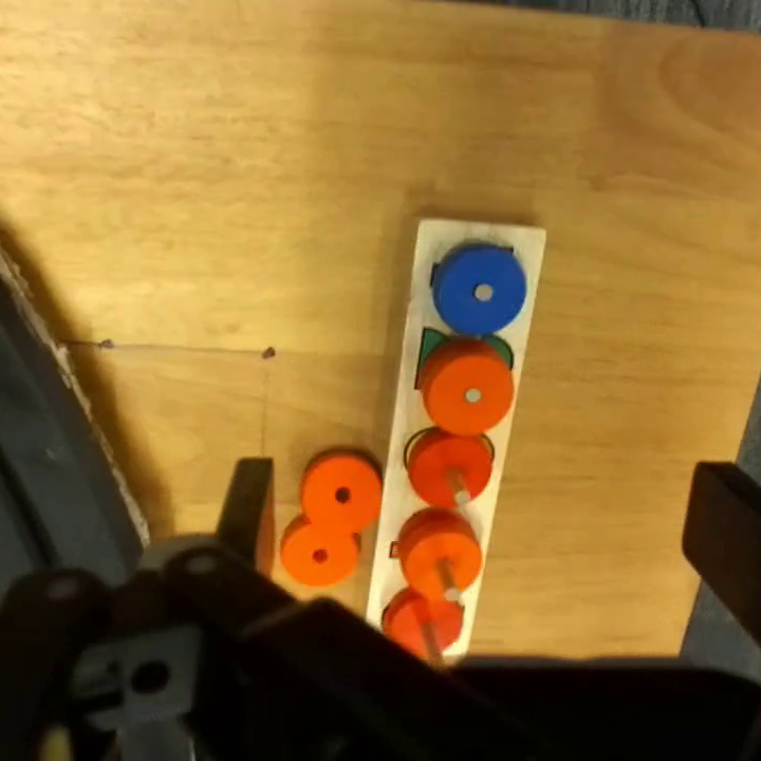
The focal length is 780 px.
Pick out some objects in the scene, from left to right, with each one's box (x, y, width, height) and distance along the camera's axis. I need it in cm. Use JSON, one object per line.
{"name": "orange wooden disc", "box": [280, 517, 79, 71], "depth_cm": 36.7}
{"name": "orange wooden disc", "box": [299, 451, 84, 83], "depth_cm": 35.2}
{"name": "wooden peg board", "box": [366, 220, 180, 438], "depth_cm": 31.7}
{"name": "orange wooden disc", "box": [382, 589, 82, 69], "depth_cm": 36.6}
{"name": "orange wooden disc", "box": [397, 508, 86, 92], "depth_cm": 34.1}
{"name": "orange wooden disc", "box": [406, 430, 87, 78], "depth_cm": 33.7}
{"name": "orange wooden disc", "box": [421, 339, 94, 96], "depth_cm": 31.4}
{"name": "blue wooden disc", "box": [432, 243, 95, 93], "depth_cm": 31.2}

